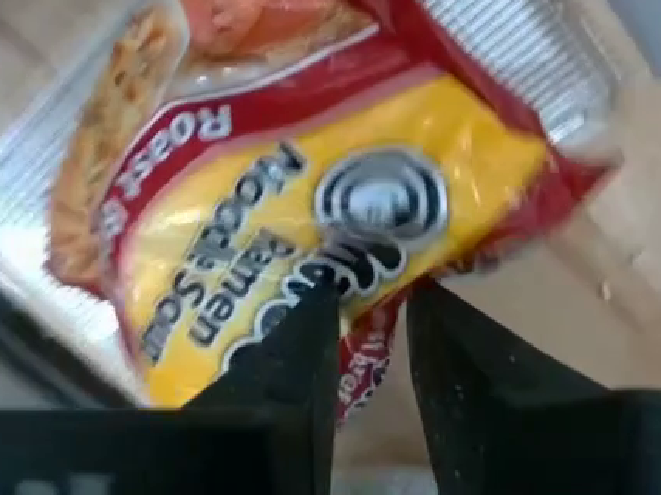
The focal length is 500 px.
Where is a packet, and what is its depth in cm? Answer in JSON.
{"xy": [304, 153], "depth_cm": 9.8}
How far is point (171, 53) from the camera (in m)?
0.115
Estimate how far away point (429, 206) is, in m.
0.090
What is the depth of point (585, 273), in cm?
17.0
